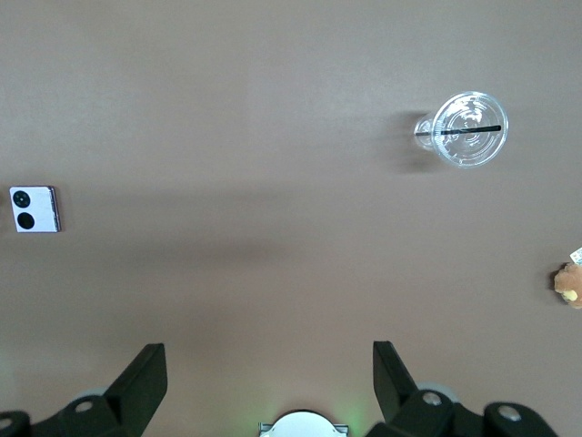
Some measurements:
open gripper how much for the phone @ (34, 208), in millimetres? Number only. 82
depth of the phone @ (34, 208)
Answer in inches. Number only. 24.7
